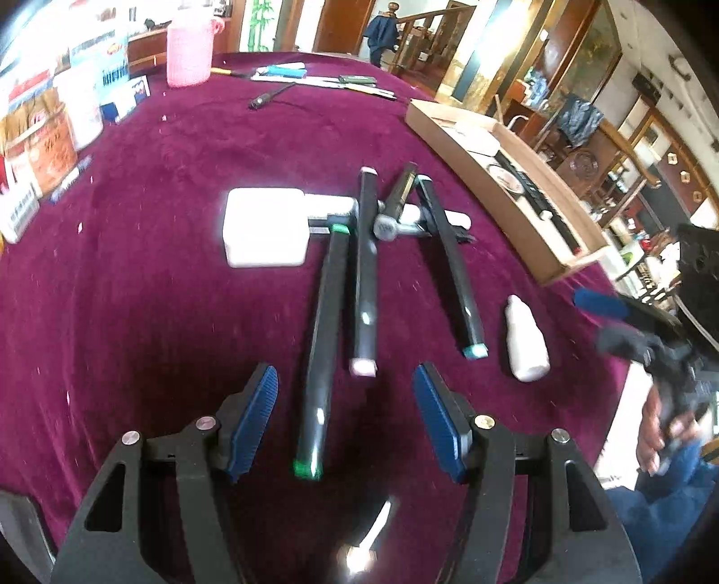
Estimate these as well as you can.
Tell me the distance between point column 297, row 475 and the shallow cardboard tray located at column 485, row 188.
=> ~29.7 cm
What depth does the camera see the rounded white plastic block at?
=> ~14.7 cm
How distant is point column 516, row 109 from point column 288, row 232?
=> ~255.3 cm
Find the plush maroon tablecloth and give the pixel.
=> column 157, row 278
